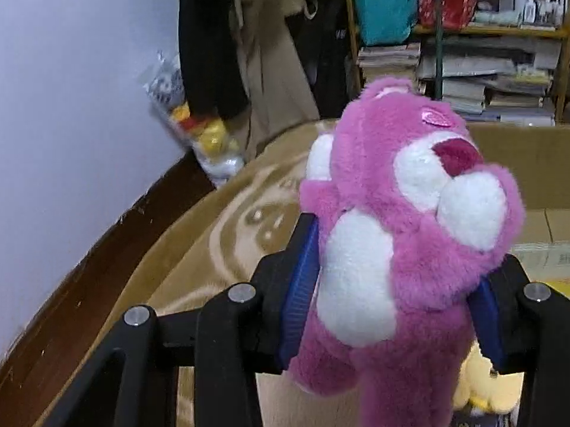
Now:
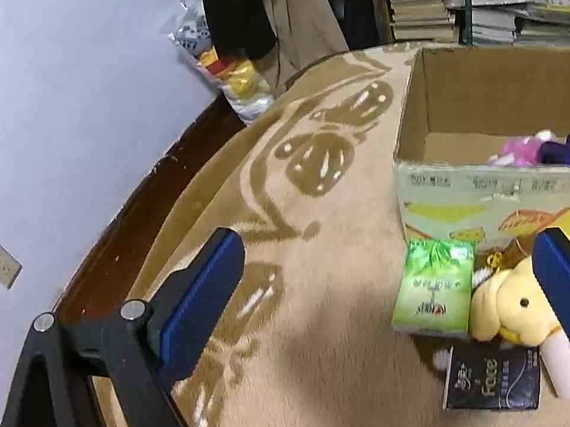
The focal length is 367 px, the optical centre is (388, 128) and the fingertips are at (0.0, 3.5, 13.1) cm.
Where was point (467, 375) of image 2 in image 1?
out of view
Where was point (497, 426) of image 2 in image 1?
out of view
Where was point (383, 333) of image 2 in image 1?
[353, 399]
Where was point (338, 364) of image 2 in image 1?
out of view
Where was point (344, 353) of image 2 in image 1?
[314, 417]
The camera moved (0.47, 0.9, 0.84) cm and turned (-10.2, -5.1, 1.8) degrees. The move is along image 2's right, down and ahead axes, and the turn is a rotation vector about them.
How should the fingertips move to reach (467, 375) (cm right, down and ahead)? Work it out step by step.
Match in image 1: out of view, so can't triangulate
Depth ≈ 20.0 cm
Right of the camera ≈ 5.3 cm
Down from the camera ≈ 16.5 cm
From the fingertips = (right, down, depth) - fingertips = (5.3, 16.5, 20.0) - (0.0, 3.5, 13.1) = (5.3, 13.0, 6.9) cm
Between the fingers? no
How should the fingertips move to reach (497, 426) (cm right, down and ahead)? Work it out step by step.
Match in image 1: out of view, so can't triangulate
Depth ≈ 18.2 cm
Right of the camera ≈ 7.6 cm
Down from the camera ≈ 20.7 cm
From the fingertips = (right, down, depth) - fingertips = (7.6, 20.7, 18.2) - (0.0, 3.5, 13.1) = (7.6, 17.2, 5.1) cm
Between the fingers? no
